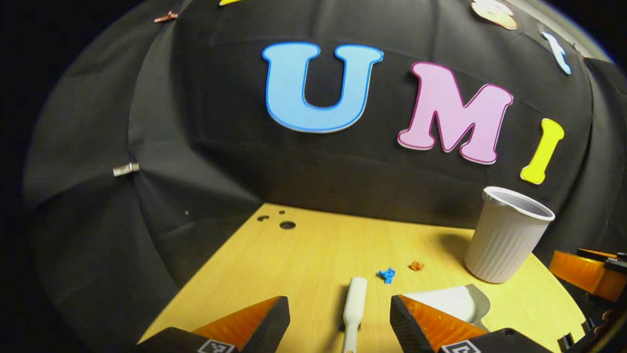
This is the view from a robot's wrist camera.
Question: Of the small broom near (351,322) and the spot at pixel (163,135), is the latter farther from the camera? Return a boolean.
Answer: True

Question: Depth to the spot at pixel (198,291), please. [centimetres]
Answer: 35.1

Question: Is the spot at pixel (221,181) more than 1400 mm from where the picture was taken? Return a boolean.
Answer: False

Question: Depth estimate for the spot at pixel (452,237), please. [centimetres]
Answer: 63.0

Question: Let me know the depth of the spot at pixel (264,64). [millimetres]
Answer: 546

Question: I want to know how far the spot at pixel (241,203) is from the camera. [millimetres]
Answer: 770

